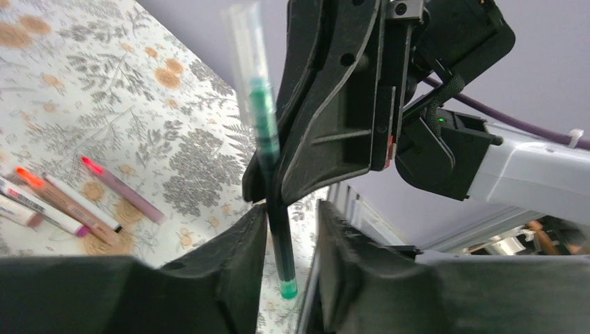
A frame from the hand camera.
### Along the gripper's pointing direction, how far is the fingertip plane from the stubby pink cap seen at (x=85, y=229)?
a) 2.0 in
b) 3.9 in
a

### Align with the translucent pink pen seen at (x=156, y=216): left or right?
a) left
b) right
a

### Looking at the image, does the orange cap seen at (x=33, y=180) sit to the right of the end effector?
a) Yes
b) No
b

### With respect to the gripper, is the stubby pink cap seen at (x=85, y=229) located on the left or on the right?
a) left
b) right
a

